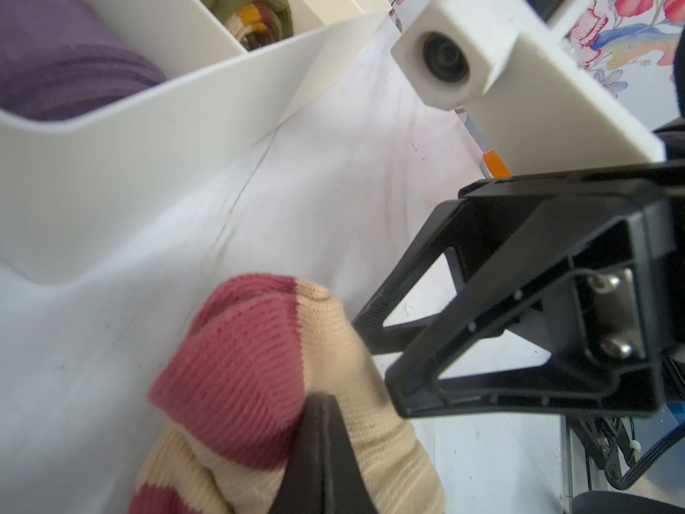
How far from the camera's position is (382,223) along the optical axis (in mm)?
228

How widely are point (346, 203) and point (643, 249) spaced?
0.496ft

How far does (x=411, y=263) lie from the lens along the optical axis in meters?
0.131

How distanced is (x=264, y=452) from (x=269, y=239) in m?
0.096

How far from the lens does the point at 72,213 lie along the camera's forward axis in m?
0.063

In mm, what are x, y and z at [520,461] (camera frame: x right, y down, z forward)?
(125, 134, 216)

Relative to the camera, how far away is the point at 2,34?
2.21 inches

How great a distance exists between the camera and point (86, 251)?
8.2 cm

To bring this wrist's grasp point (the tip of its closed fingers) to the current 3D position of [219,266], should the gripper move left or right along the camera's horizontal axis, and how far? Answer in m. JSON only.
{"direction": "left", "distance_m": 0.048}

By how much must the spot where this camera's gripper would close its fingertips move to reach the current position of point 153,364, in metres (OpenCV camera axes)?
(-0.058, -0.014, 0.001)

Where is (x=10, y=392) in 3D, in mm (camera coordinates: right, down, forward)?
(-91, 35, 73)

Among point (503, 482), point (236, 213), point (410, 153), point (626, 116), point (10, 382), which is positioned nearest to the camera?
point (10, 382)

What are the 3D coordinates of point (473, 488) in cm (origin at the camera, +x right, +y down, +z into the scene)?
(7.5, 12.5, 17.5)

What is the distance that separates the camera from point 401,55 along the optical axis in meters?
0.104

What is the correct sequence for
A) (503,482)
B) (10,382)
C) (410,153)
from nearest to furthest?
(10,382) → (503,482) → (410,153)

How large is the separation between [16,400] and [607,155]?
19.4cm

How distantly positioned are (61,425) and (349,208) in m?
0.173

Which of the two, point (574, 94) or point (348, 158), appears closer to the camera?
point (574, 94)

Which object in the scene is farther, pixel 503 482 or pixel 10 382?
pixel 503 482

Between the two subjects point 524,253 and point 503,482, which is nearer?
point 524,253

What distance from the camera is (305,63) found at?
13.9 centimetres

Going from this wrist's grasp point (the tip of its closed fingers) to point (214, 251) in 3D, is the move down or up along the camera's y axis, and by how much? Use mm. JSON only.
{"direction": "up", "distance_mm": 51}

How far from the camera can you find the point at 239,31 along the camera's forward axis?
11.2cm

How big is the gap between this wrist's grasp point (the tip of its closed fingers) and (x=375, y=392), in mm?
20

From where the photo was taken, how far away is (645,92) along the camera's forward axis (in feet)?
1.567

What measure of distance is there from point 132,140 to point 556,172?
0.148 m

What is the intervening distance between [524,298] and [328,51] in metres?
0.154
